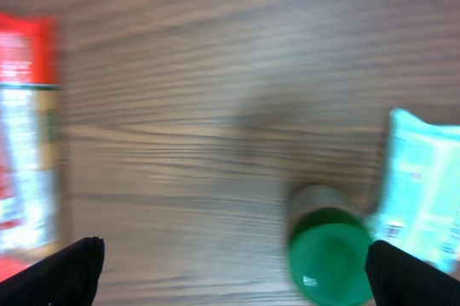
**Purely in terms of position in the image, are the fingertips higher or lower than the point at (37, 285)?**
higher

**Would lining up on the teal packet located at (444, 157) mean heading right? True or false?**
true

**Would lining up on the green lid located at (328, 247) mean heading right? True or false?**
true

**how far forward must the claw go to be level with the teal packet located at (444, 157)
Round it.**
~12 cm

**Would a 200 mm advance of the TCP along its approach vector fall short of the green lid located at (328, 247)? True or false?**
false

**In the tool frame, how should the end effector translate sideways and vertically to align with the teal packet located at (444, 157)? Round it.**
right 16 cm and down 2 cm

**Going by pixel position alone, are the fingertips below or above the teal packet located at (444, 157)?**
below

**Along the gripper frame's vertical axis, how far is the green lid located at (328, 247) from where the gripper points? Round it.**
down 6 cm

